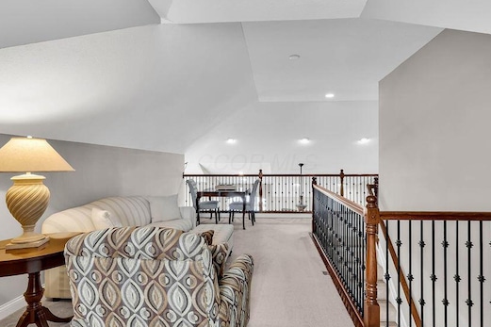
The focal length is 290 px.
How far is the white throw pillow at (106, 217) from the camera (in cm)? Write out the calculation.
Opposite edges: (92, 222), (121, 222)
True size: about 29.7 cm
Size in the image = 121 - 92 = 29 px
Depth = focal length * true size / size in the image = 290 * 29.7 / 29 = 297.0 cm
